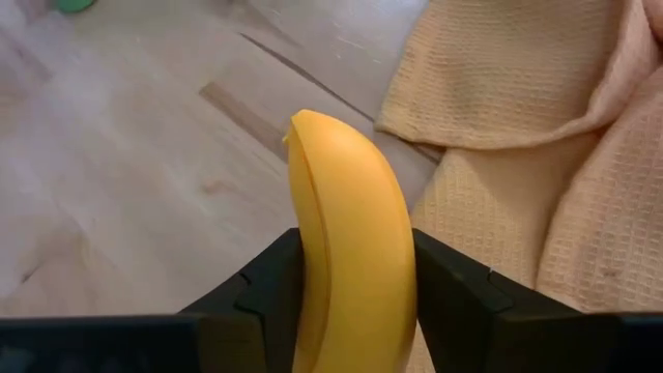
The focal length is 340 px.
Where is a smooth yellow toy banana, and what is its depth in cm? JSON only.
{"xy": [357, 319], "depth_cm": 7.9}
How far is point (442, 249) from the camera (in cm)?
9.2
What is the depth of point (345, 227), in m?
0.08
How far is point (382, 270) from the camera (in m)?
0.08
